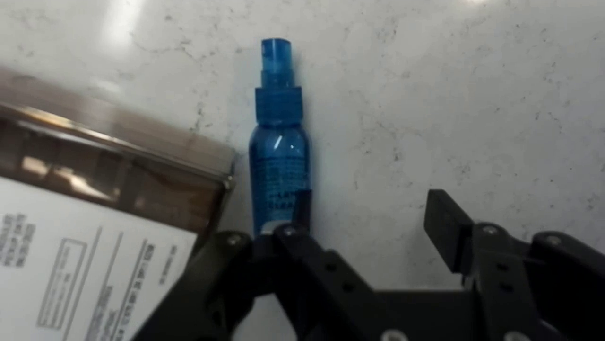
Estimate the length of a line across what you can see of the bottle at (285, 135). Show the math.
Physical size ≈ 2.7 cm
Edges: (251, 137), (306, 134)
Apparent size = sqrt((306 - 251)^2 + (137 - 134)^2) = 55 px
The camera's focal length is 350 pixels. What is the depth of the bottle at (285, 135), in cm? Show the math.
Distance = focal length * physical size / apparent size = 350 * 2.7 / 55 = 17.2 cm
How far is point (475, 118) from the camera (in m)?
0.205
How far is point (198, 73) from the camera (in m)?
0.174
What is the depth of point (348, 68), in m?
0.185
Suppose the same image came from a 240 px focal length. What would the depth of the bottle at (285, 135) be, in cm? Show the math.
Distance = focal length * physical size / apparent size = 240 * 2.7 / 55 = 11.8 cm
